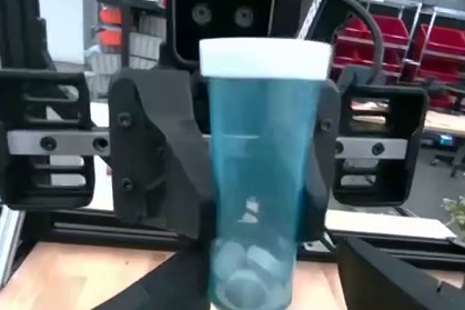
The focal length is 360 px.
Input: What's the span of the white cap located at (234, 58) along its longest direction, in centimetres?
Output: Approximately 2.8 centimetres.
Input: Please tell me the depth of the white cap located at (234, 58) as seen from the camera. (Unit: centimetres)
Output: Approximately 7.4 centimetres.
